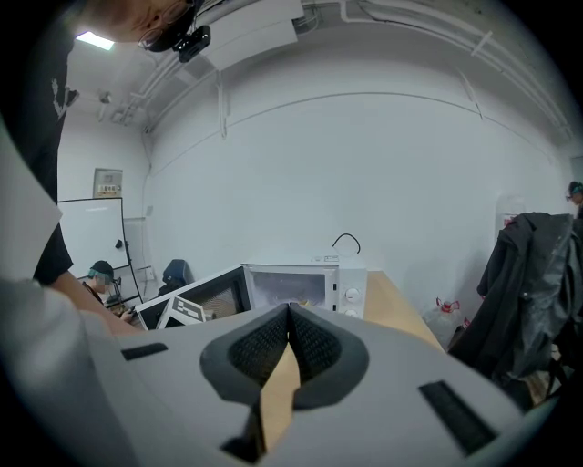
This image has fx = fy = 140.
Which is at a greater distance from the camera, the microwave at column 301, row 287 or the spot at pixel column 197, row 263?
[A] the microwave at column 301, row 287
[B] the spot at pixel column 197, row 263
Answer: [B] the spot at pixel column 197, row 263
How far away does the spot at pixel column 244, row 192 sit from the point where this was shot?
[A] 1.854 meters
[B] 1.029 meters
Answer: [B] 1.029 meters
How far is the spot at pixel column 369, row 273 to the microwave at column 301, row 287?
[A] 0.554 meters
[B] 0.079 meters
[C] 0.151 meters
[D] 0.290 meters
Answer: [A] 0.554 meters
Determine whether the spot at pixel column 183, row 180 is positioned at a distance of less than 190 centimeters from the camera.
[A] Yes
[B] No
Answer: [A] Yes
